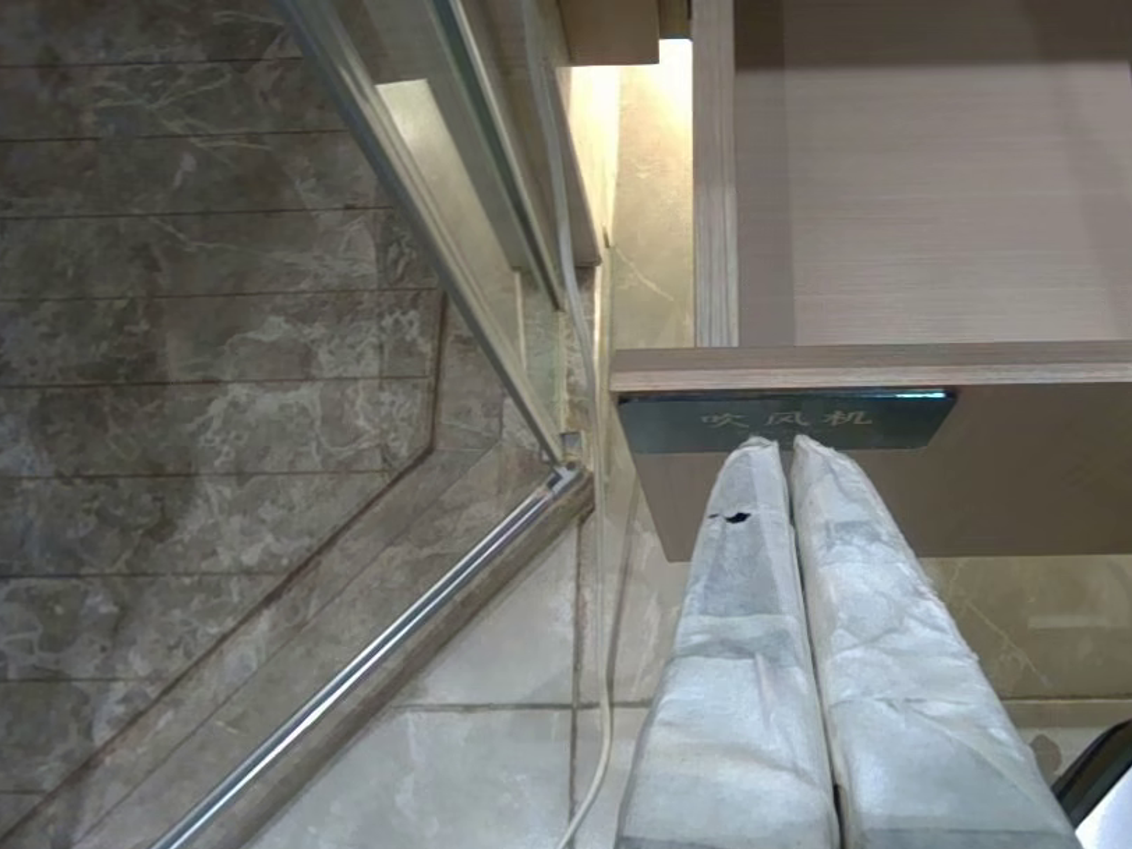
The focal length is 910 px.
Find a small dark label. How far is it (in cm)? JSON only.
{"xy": [788, 417], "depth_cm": 27.5}
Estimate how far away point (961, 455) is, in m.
0.301
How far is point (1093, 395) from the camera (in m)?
0.262
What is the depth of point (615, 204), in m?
0.737
